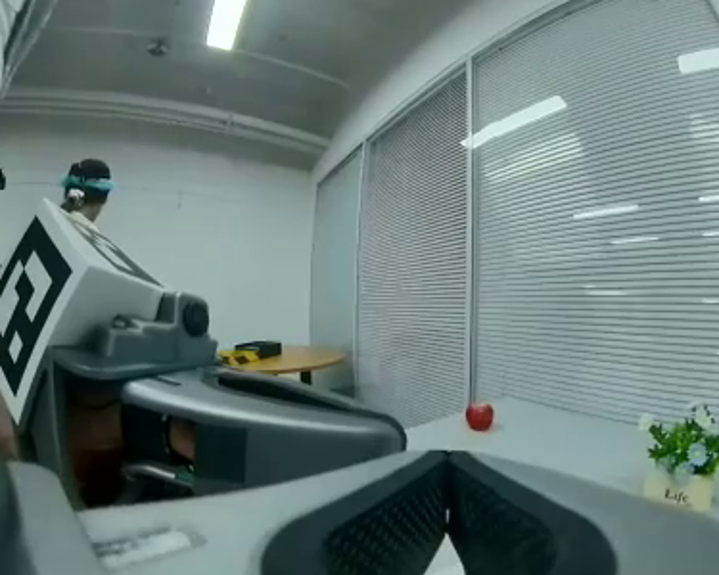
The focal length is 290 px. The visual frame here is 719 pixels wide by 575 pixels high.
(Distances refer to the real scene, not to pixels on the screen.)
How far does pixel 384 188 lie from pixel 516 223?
1.16 metres

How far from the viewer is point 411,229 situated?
65.70 inches

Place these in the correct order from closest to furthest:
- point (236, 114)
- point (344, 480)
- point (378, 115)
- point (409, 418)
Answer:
point (344, 480) < point (409, 418) < point (378, 115) < point (236, 114)

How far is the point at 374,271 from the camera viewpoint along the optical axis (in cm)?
201.3

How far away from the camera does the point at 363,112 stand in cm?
245.8

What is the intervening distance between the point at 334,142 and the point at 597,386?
10.304 ft

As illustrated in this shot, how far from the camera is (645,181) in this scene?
0.57 m

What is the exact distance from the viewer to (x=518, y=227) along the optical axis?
39.66 inches

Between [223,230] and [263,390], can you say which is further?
[223,230]

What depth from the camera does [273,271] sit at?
10.564 ft

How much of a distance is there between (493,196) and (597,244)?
20.49 inches

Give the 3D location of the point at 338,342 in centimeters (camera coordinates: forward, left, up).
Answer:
(252.3, 18.9, -46.6)

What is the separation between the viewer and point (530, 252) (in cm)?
95.1

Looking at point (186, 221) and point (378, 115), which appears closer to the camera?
point (378, 115)

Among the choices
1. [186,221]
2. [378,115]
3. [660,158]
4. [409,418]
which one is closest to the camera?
[660,158]

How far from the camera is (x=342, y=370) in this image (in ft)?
7.94

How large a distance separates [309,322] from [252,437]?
3.23 meters

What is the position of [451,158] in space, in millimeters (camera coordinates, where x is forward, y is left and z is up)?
(1402, -448, 690)

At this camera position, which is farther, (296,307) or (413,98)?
(296,307)

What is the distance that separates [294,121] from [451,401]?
339.1cm

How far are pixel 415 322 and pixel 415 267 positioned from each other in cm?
31.3

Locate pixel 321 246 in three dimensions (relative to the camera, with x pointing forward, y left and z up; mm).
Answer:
(3065, 397, 420)

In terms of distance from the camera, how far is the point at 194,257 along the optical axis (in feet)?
9.70
